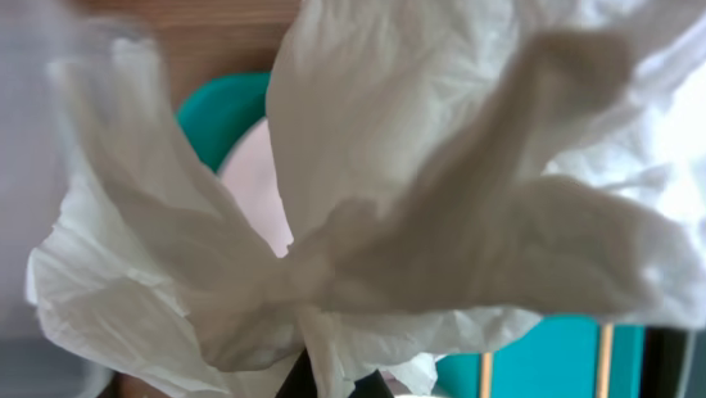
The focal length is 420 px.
Find the depth of the napkin @ (439, 200).
1: 10.2 in
2: 1.5 in
3: 2.8 in
4: 5.4 in
4
Give the depth of the spot at pixel (72, 13) relative to the camera.
1: 15.4 in
2: 42.6 in
3: 9.3 in
4: 25.6 in
3
What depth does the camera see the spot at pixel (0, 227) at?
1: 5.9 in
2: 9.8 in
2
What's the distance between the spot at pixel (72, 13) and the spot at pixel (0, 227)?
1: 8.7 in
2: 5.5 in
2
